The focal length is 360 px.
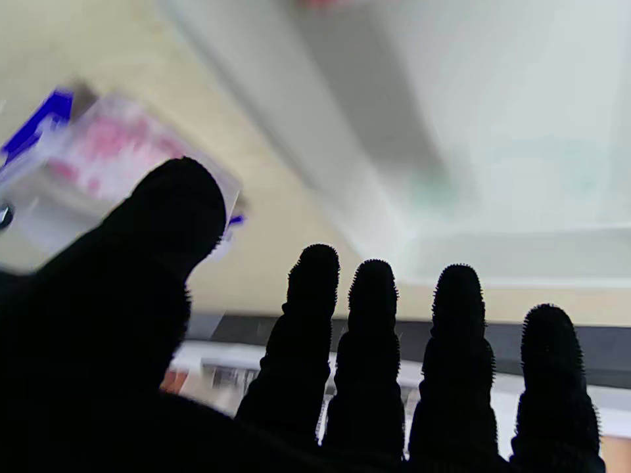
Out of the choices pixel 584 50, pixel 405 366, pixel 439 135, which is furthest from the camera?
pixel 405 366

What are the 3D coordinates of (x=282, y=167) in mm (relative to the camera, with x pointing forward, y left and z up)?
(297, 27, 56)

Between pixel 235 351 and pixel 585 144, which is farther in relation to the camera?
pixel 235 351

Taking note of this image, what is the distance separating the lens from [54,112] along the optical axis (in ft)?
0.839

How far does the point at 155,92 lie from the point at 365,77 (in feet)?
0.482

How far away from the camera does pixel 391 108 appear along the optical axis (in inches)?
8.42

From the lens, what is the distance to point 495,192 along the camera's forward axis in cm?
25.7

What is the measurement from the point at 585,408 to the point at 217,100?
249 millimetres

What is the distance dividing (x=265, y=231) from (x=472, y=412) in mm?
327

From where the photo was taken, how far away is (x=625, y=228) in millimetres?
247

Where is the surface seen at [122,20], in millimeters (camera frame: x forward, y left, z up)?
(206, 109, 121)

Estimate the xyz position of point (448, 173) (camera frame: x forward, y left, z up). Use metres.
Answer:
(0.252, -0.095, 0.044)

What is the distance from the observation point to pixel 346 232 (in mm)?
276

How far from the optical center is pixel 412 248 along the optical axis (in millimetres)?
326

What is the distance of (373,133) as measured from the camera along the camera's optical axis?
0.233 meters

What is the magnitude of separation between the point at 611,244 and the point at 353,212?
0.617 feet

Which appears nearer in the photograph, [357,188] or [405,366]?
[357,188]

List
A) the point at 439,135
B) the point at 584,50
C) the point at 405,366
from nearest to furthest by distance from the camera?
the point at 584,50
the point at 439,135
the point at 405,366

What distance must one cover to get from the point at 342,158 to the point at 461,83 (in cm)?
8.7

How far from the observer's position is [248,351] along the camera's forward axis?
0.667m

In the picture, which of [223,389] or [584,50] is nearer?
[584,50]

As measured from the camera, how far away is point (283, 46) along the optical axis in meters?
0.187

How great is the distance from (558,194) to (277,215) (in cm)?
24.1
